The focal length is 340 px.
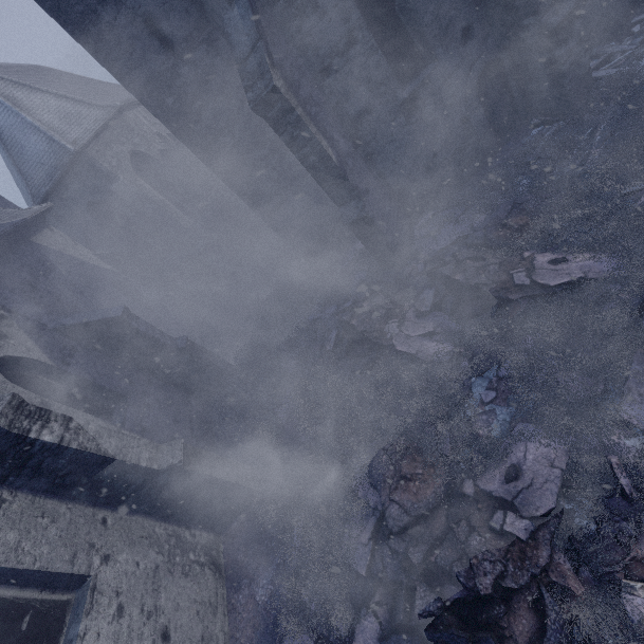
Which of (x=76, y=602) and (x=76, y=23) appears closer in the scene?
(x=76, y=602)

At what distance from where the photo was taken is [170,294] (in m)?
15.7

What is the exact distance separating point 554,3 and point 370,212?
513cm

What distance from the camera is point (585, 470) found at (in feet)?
13.6

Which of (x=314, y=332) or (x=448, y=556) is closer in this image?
(x=448, y=556)

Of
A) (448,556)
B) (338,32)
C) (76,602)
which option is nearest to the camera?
(448,556)

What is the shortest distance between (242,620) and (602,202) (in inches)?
387

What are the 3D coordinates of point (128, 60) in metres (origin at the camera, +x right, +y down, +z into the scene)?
(-4.36, -5.90, 7.61)

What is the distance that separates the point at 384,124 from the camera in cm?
765

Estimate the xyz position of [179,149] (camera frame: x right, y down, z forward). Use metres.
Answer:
(-6.12, -7.42, 14.52)

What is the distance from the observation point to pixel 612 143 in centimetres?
630

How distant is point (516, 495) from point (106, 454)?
249 inches

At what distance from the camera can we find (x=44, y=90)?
13.2 meters

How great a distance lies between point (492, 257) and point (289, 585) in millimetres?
6721

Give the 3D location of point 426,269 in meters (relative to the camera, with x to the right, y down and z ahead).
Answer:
(2.34, -1.18, 7.49)

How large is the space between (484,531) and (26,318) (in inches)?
409

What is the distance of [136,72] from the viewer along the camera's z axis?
7.75 metres

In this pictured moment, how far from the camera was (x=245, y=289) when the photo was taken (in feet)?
46.4

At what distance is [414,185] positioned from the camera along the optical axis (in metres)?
8.58

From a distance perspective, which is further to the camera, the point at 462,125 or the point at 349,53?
the point at 462,125

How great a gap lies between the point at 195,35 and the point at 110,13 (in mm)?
1681

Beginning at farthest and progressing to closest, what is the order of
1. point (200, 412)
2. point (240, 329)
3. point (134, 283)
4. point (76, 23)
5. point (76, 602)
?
1. point (134, 283)
2. point (240, 329)
3. point (200, 412)
4. point (76, 23)
5. point (76, 602)

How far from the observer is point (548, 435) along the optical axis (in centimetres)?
448
